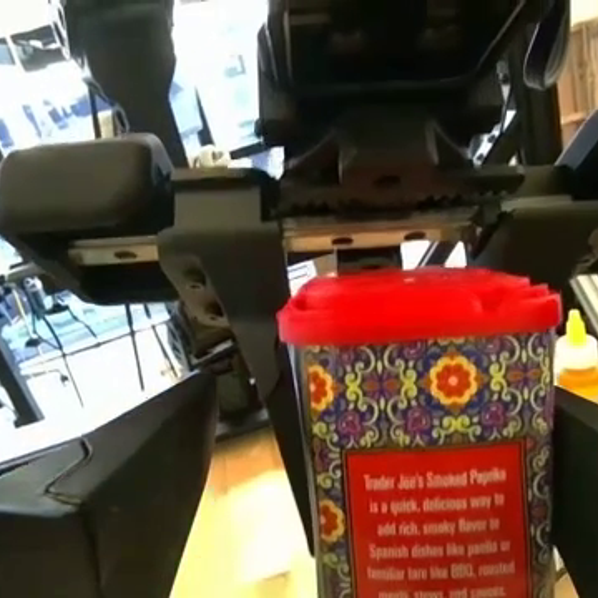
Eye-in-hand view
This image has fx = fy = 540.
(1) I need to know whether the lid is less than 0.6 inches from the hand's fingertips. (Y/N)
Solution: N
(2) What distance is the paprika tin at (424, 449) from the robot's fingertips in inches? Round it.
Solution: approximately 1 inch
